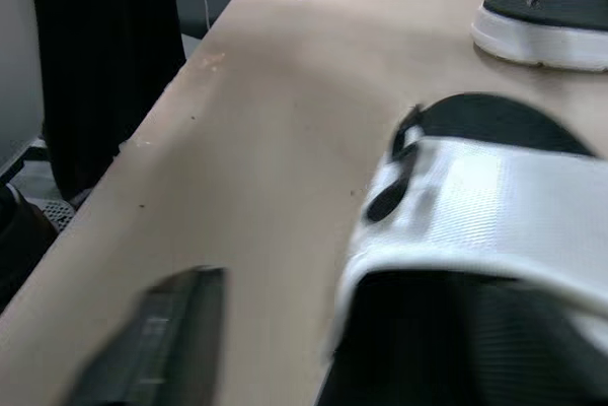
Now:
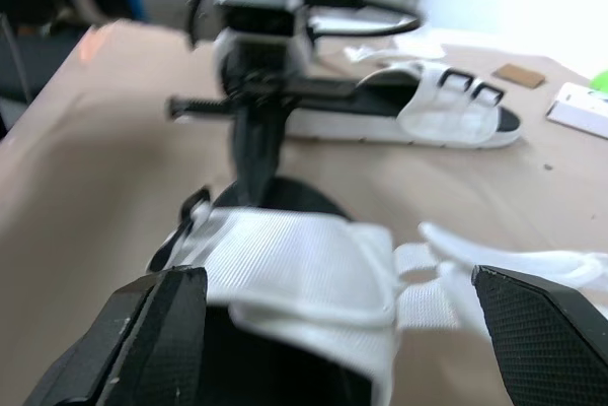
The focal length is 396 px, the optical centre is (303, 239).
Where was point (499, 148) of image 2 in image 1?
out of view
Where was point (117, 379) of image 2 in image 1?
on the gripper
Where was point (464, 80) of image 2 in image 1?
out of view
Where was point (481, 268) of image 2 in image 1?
on the gripper
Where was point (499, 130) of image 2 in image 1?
out of view
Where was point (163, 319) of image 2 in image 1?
on the gripper
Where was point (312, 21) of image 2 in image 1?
out of view
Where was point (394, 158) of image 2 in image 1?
out of view
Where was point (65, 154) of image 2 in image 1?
[244, 71]
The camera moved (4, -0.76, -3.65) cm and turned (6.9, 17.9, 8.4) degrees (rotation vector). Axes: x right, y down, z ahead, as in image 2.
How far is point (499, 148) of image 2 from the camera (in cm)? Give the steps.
Same point in image 1: out of view, so can't triangulate
Depth ≈ 38.9 cm
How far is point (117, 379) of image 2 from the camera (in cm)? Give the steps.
Same point in image 1: it moves with the camera, so can't triangulate
Depth ≈ 5.7 cm
